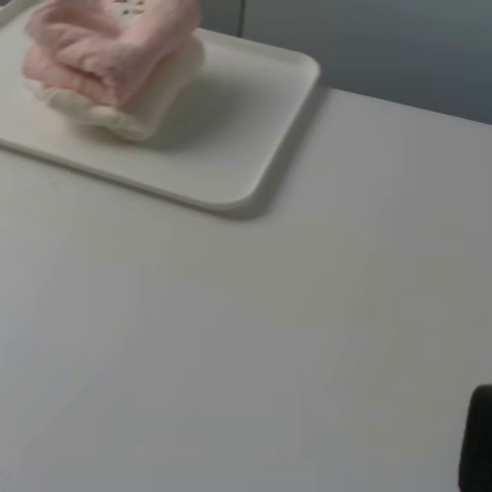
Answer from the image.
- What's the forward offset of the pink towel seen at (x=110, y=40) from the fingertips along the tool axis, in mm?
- 419 mm
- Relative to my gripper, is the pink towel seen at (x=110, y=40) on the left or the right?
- left
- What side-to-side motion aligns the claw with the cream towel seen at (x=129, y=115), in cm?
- left: 6.1 cm
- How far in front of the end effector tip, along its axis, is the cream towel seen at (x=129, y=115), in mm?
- 407 mm
